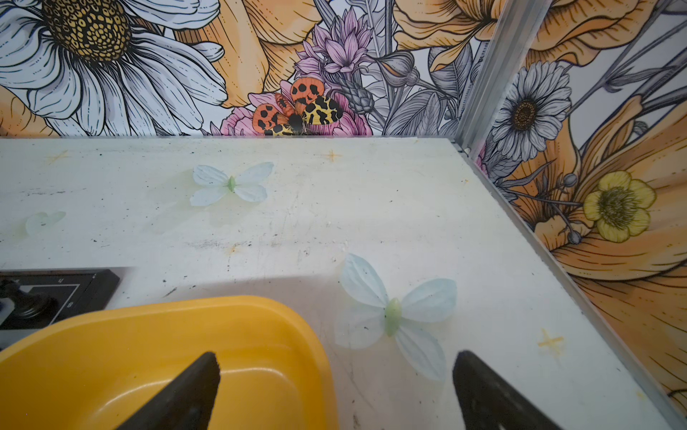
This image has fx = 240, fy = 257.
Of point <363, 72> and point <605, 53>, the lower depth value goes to point <605, 53>.
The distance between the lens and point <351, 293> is 21.1 cm.
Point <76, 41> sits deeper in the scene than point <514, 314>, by 11.9 cm.
